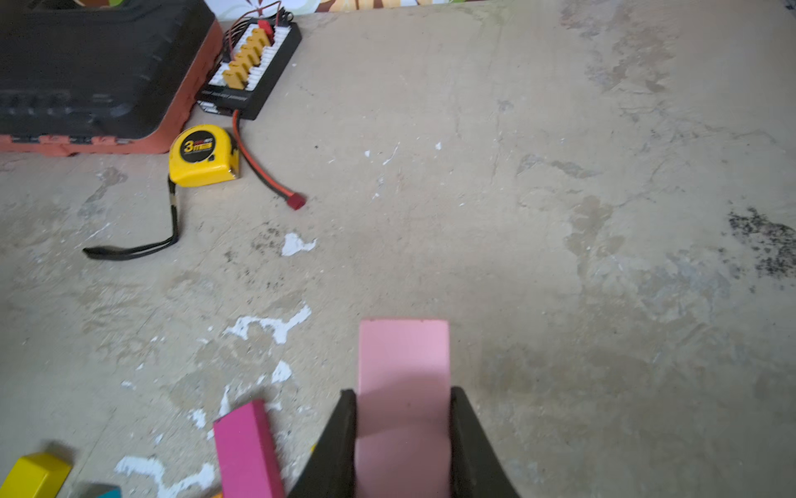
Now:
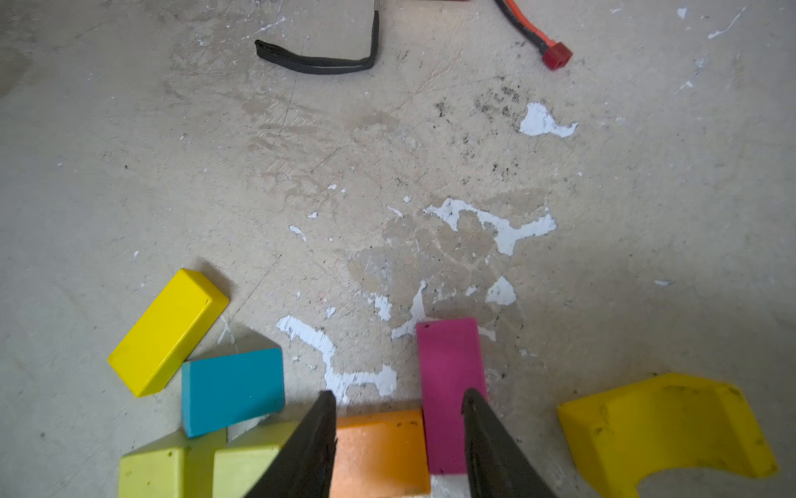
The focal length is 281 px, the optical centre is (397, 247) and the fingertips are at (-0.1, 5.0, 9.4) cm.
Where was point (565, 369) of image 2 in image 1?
[328, 410]
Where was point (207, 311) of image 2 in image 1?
[45, 485]
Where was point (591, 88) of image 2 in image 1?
[322, 213]
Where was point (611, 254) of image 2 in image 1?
[347, 317]
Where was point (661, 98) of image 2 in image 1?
[363, 208]
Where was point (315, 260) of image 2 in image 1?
[144, 402]
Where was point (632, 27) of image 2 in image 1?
[341, 169]
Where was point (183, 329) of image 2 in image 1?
out of view
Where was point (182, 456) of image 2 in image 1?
out of view
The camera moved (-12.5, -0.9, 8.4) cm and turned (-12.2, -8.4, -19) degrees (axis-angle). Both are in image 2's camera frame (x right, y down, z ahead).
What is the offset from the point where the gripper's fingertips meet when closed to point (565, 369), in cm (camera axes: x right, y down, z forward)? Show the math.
Same point in image 1: (328, 410)
Lens distortion: small
With the camera's turn undone = (328, 410) rotated by (12.2, 8.4, 19) degrees = (340, 314)
Parallax in x = 340 - 565 = -225 px
Pixels from centre = 340 - 397 = -57 px
Depth = (focal length * move right - pixels from centre * move ahead) / parallax = (281 * (-12.5) - (-57) * 8.4) / (-225) = (-3512.5 - (-478.8)) / (-225) = -3033.7 / (-225) = 13.5 cm
Right of the camera ~ 8.1 cm
Down from the camera ~ 5.5 cm
From the fingertips = (right, down, depth) - fingertips = (8.1, 5.5, 13.5) - (-0.1, 5.0, 9.4) = (8.2, 0.5, 4.1) cm
If I closed now, would that point be between the fingertips? no
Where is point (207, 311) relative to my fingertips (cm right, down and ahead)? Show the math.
Same point in image 1: (45, 485)
Lens distortion: small
With the camera's turn undone = (45, 485) rotated by (12.2, 8.4, 19) degrees = (125, 285)
Parallax in x = 125 - 207 = -82 px
Pixels from centre = 125 - 397 = -272 px
Depth = (focal length * move right - pixels from centre * move ahead) / parallax = (281 * (-12.5) - (-272) * 8.4) / (-82) = (-3512.5 - (-2284.8)) / (-82) = -1227.7 / (-82) = 15.0 cm
Right of the camera ~ -10.2 cm
Down from the camera ~ 3.2 cm
From the fingertips = (right, down, depth) - fingertips = (-10.2, 3.2, 15.0) - (-0.1, 5.0, 9.4) = (-10.1, -1.8, 5.6) cm
If I closed now, would that point be between the fingertips? no
